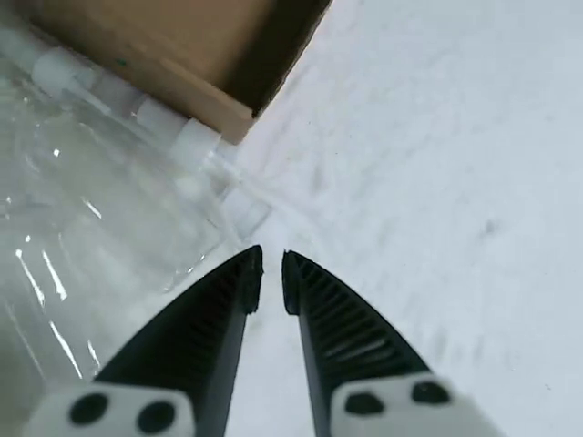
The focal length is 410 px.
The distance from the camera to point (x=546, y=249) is 27.1 cm.
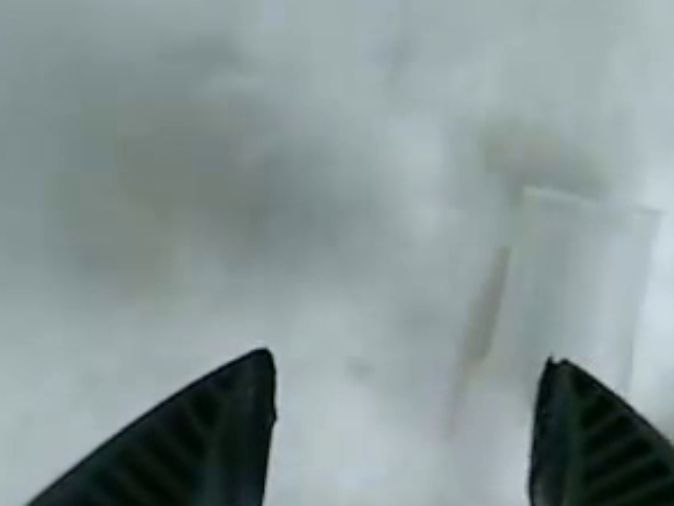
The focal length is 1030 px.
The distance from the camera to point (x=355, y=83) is 14.3 cm.
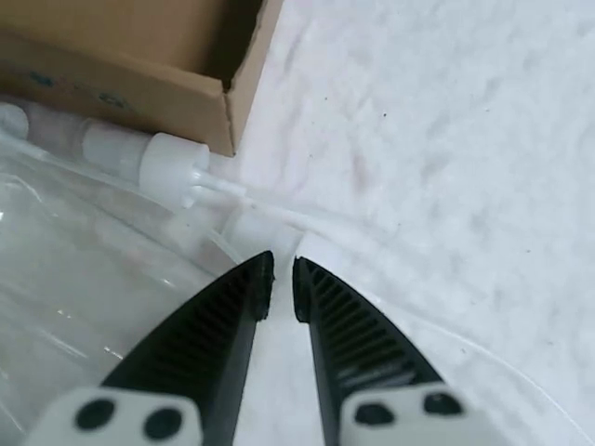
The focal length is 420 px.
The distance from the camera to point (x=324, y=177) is 17.1 cm.
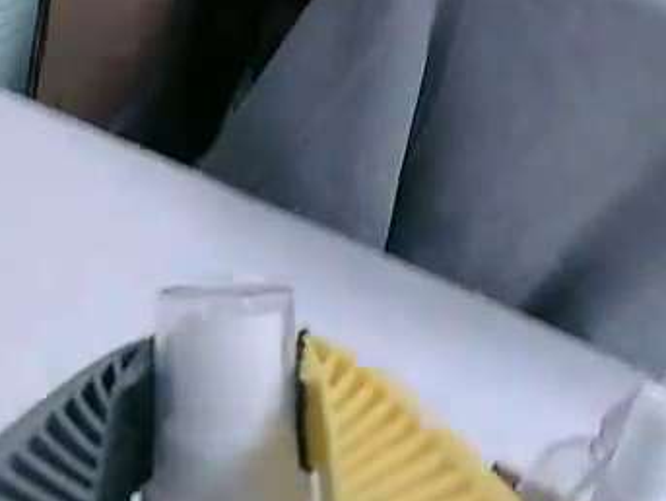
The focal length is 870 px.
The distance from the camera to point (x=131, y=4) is 108.0 cm.
